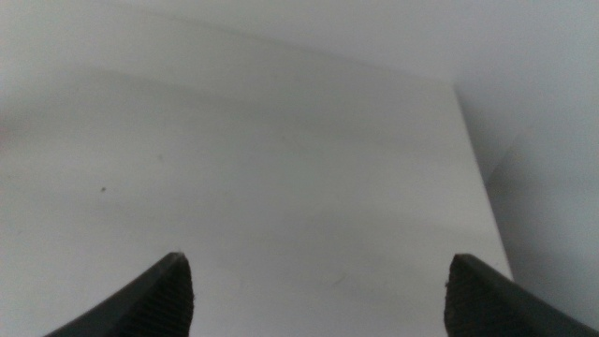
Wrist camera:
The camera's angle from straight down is 50°.
